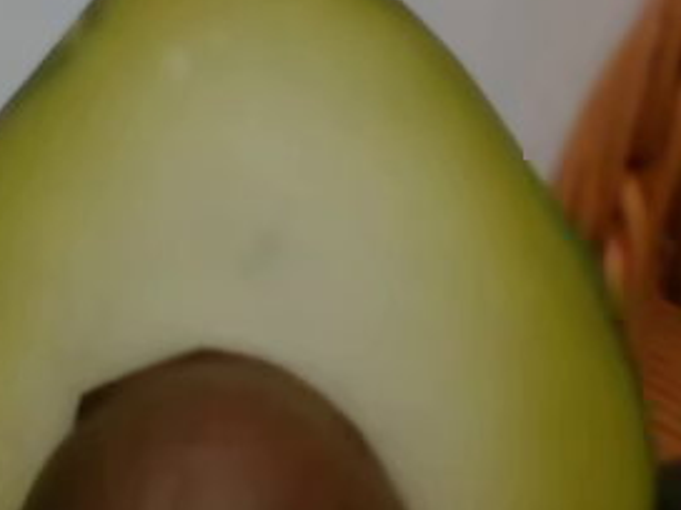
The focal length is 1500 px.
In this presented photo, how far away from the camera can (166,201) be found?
10.5 cm

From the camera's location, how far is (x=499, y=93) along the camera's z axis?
0.874ft

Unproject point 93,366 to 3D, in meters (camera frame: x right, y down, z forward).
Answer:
(-0.017, 0.008, 0.104)

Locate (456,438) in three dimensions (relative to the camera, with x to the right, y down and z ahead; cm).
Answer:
(0.8, 1.2, 10.4)

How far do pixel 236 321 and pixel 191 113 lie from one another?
15 mm

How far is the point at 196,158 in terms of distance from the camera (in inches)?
4.12

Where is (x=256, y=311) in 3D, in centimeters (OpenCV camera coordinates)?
(-0.6, 0.4, 10.4)

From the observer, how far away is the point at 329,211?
10.5cm

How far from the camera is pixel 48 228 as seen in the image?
105 millimetres

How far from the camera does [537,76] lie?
267mm

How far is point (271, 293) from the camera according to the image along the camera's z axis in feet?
0.342

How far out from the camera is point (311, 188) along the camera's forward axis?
105 mm

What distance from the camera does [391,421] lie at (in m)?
0.104

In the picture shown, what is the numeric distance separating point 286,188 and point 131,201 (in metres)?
0.011
